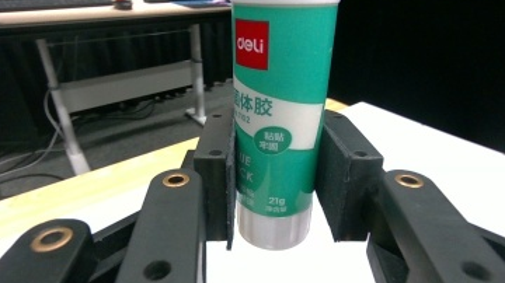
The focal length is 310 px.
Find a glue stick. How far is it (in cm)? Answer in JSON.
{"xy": [284, 9], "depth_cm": 7.4}
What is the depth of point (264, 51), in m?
0.079
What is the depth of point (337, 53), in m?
1.436
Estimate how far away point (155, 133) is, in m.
1.865
